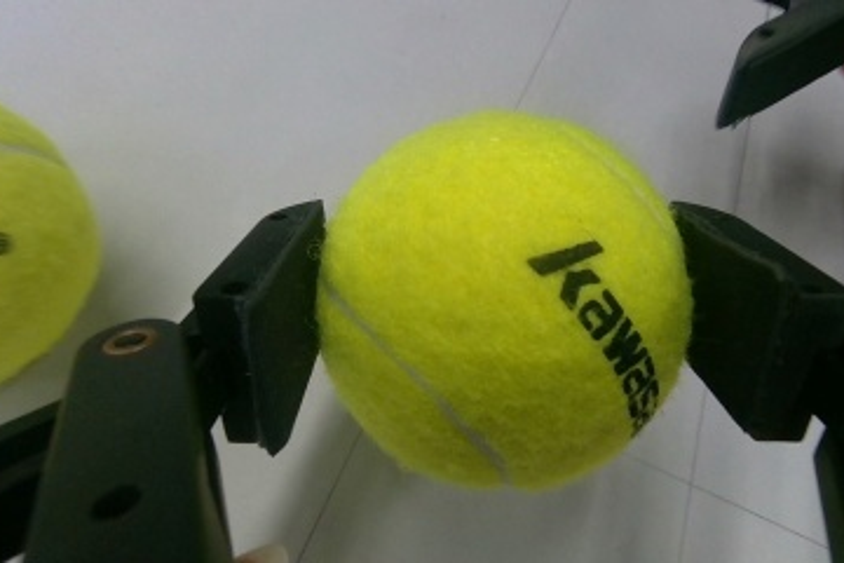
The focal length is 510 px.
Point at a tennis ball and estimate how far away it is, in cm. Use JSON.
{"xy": [505, 301], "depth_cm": 5.8}
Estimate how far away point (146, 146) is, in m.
0.157
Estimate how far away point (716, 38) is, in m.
0.248
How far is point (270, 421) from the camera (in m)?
0.080
